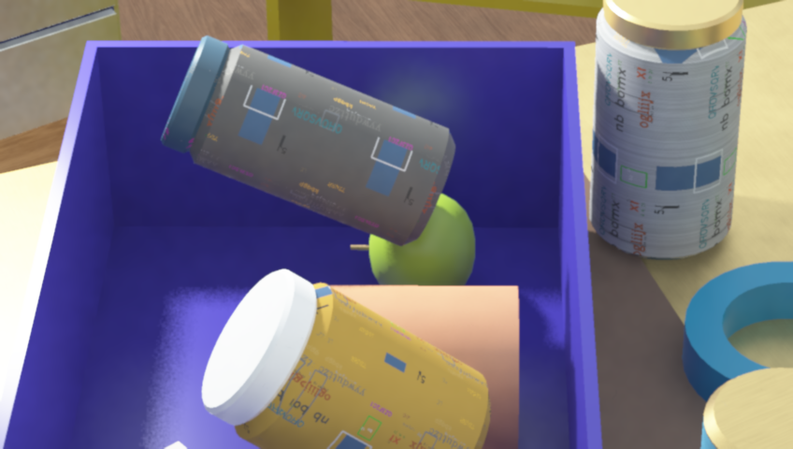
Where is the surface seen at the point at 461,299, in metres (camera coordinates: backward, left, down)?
(-1.185, -0.031, 0.036)

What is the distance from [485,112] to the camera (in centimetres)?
134.2

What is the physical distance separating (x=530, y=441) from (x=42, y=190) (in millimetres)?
355

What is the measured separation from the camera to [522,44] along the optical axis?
1.321 m

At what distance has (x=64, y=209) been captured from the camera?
121.7 cm

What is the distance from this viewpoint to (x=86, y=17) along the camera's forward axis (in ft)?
8.223

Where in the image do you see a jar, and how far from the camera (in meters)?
(310, 141), 1.230 meters

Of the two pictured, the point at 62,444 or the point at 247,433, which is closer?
the point at 247,433

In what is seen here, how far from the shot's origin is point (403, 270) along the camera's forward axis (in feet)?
4.244

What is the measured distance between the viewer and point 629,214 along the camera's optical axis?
1.346 meters

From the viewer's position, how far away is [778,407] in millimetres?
1088

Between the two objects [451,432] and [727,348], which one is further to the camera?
[727,348]

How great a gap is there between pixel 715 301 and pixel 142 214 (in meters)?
0.325

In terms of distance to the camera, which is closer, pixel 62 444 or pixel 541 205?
pixel 62 444

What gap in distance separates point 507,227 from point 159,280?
0.196 m

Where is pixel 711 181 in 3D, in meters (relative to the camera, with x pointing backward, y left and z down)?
(-1.335, -0.169, -0.023)

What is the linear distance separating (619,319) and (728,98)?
13.0cm

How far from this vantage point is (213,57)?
48.55 inches
